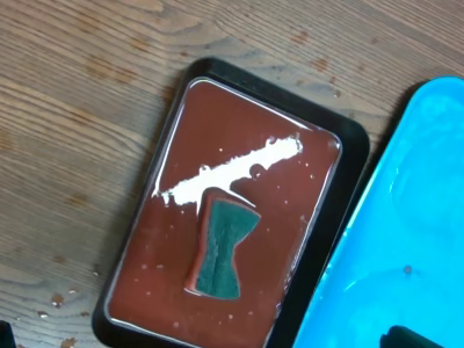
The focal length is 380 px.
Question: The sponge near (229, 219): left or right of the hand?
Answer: right

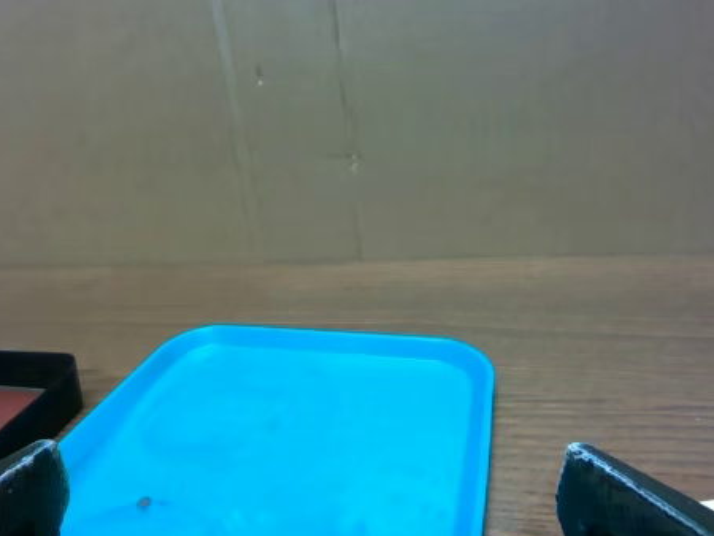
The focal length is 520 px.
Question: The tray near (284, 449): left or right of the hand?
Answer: left

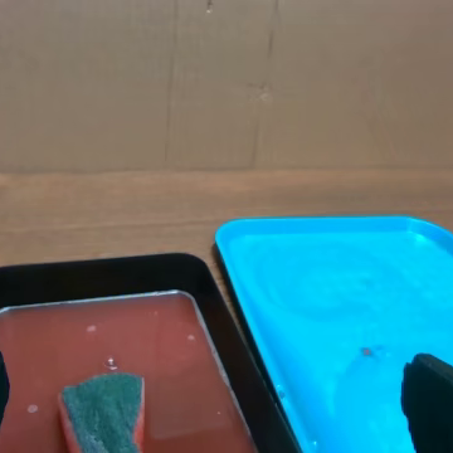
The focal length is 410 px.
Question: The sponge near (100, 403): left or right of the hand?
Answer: left

